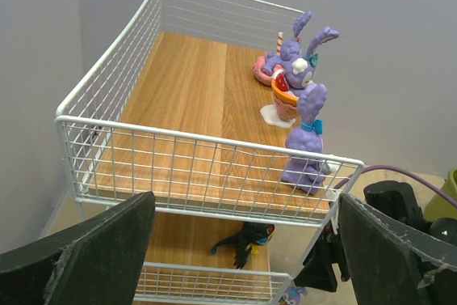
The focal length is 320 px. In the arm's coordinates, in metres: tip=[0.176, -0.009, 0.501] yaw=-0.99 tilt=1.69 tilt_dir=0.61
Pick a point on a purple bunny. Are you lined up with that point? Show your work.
Purple bunny: at (299, 66)
Spot straight below the gripper: (217, 279)
Offset right in the picture ≈ 0.046 m
Offset up in the picture ≈ 0.169 m
Picture right, in the arm's axes = (cos(yaw), sin(yaw)) = (cos(-0.99), sin(-0.99)) = (0.549, -0.836)
Picture up, in the arm's axes = (-sin(yaw), cos(yaw)) = (0.836, 0.549)
Move = offset right × picture right + offset up × picture up = 0.046 × (0.549, -0.836) + 0.169 × (0.836, 0.549) = (0.167, 0.054) m
Goal = tip + move = (0.176, -0.009) + (0.167, 0.054) = (0.343, 0.045) m
Distance to move = √(0.167² + 0.054²) = 0.176 m
Lined up (within 0.02 m)? 0.176 ≥ 0.02, so no
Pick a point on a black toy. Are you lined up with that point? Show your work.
Black toy: at (254, 235)
Spot straight below the gripper: (217, 279)
Offset right in the picture ≈ 0.052 m
Offset up in the picture ≈ 0.119 m
Picture right, in the arm's axes = (cos(yaw), sin(yaw)) = (cos(-0.99), sin(-0.99)) = (0.549, -0.836)
Picture up, in the arm's axes = (-sin(yaw), cos(yaw)) = (0.836, 0.549)
Move = offset right × picture right + offset up × picture up = 0.052 × (0.549, -0.836) + 0.119 × (0.836, 0.549) = (0.128, 0.022) m
Goal = tip + move = (0.176, -0.009) + (0.128, 0.022) = (0.304, 0.013) m
Distance to move = √(0.128² + 0.022²) = 0.130 m
Lined up (within 0.02 m)? 0.130 ≥ 0.02, so no
